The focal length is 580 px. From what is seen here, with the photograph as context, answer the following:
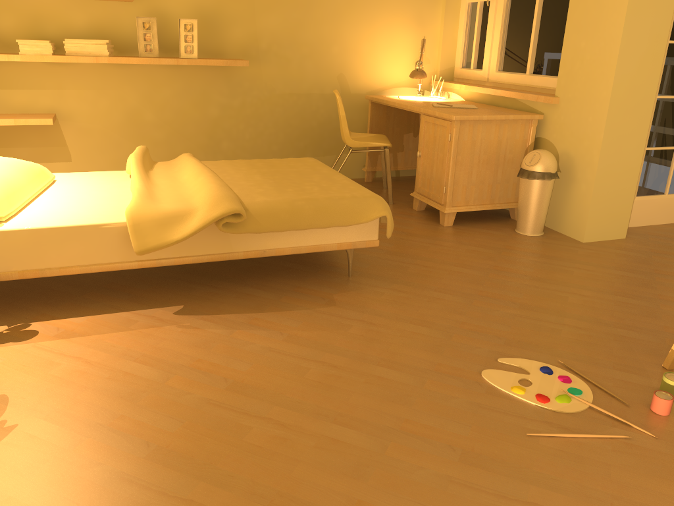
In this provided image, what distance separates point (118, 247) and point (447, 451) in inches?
61.8

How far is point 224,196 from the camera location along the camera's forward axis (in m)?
2.52

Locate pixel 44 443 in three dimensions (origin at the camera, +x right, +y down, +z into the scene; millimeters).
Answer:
(-842, 548, 1679)

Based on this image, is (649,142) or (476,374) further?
(649,142)

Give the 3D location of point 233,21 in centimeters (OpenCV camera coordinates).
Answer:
(-77, -173, 437)

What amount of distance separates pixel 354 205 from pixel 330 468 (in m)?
1.40

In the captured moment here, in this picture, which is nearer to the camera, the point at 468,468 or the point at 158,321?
the point at 468,468

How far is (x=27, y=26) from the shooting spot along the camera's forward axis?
12.9 ft

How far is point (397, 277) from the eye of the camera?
298cm

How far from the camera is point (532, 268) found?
3.17m

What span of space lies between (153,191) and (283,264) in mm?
767

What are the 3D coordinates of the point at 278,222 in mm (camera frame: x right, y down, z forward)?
(-261, -137, 2616)

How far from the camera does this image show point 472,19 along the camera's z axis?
15.6 feet

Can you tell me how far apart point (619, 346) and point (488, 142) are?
181 cm

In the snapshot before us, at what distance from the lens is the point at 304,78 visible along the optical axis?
185 inches

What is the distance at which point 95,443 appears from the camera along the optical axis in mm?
1690

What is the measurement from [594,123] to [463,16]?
6.22ft

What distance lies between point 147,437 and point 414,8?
4.20 metres

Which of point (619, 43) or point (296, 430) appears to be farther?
point (619, 43)

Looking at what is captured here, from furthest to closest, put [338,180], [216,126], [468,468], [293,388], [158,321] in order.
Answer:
1. [216,126]
2. [338,180]
3. [158,321]
4. [293,388]
5. [468,468]

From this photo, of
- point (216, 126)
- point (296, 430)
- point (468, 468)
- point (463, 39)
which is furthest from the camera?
point (463, 39)

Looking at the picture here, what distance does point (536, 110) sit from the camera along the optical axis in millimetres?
3922

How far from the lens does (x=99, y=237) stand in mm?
2416
